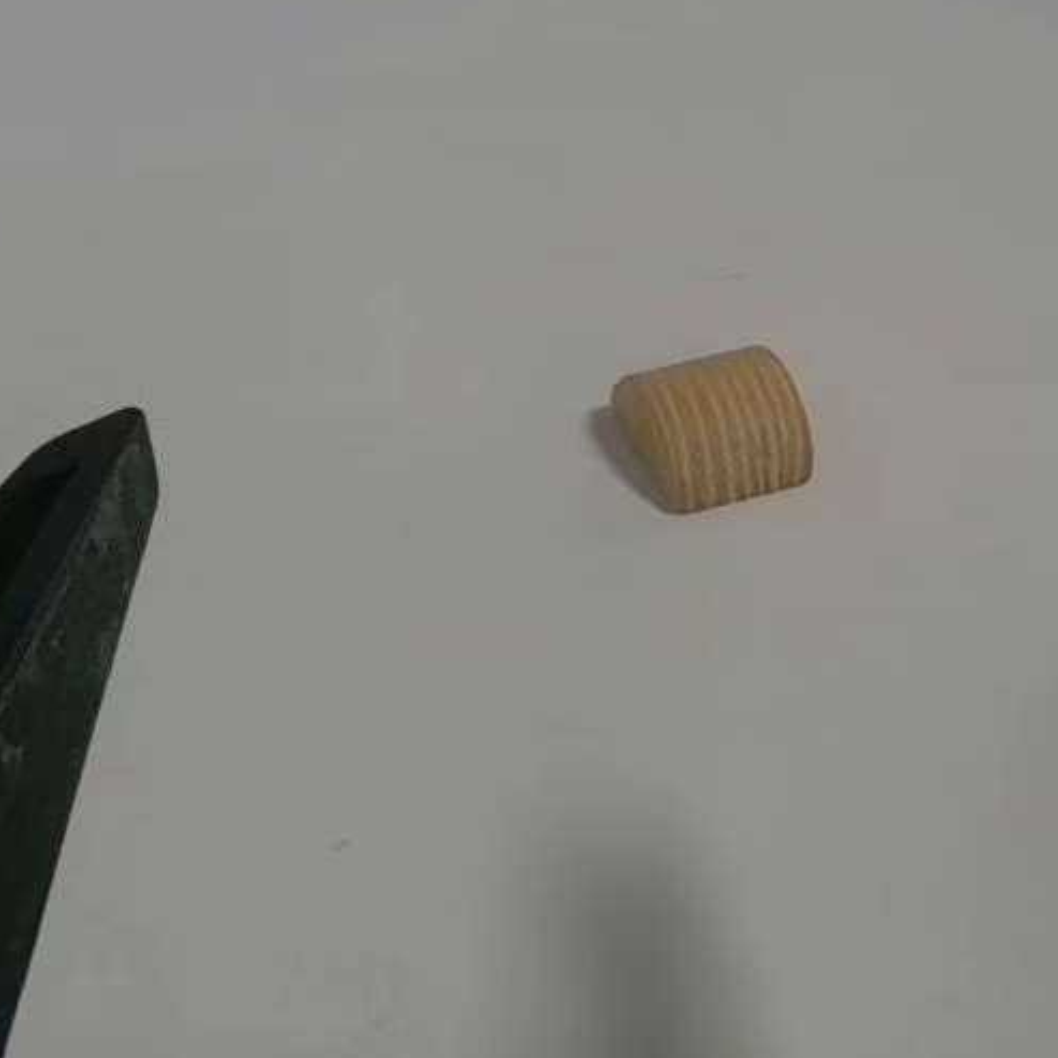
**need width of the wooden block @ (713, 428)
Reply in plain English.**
I'd say 3.7 centimeters.

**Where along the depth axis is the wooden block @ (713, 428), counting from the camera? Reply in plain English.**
29.0 centimeters from the camera.

